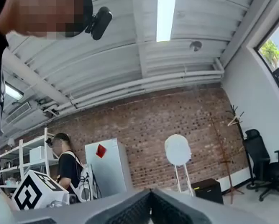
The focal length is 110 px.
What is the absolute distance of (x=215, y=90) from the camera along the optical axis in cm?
235.5

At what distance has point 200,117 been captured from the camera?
2.100m

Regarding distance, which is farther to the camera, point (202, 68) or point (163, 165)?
point (202, 68)

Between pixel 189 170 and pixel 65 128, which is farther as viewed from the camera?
pixel 65 128

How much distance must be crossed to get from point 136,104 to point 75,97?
5.227 feet

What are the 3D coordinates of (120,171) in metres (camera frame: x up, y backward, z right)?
(-0.792, -1.327, -0.280)

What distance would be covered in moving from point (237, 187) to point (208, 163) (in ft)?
2.981

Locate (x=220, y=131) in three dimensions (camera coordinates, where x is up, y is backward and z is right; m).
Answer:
(-0.356, -1.919, 1.738)

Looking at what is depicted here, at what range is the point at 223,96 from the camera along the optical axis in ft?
7.431

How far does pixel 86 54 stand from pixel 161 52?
134.8cm

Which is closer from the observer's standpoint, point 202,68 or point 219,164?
point 219,164

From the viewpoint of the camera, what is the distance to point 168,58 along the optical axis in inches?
86.01

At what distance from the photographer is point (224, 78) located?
230.0cm

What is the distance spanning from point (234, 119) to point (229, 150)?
0.677m

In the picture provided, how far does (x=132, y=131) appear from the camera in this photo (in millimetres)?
2167

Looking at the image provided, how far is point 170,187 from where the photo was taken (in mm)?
1616

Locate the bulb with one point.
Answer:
(178, 150)

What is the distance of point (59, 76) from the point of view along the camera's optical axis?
195.0 centimetres
